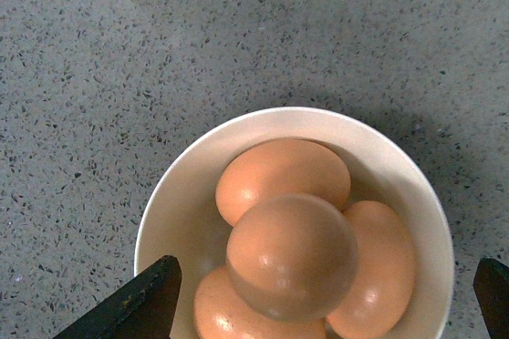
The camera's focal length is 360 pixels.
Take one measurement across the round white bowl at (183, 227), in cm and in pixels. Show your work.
Real span ≈ 11.8 cm
Edges: (135, 254), (452, 254)
Span in pixels = 452 - 135 = 317 px
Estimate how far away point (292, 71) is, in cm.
19.7
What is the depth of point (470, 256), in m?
0.181
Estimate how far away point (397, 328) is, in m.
0.144
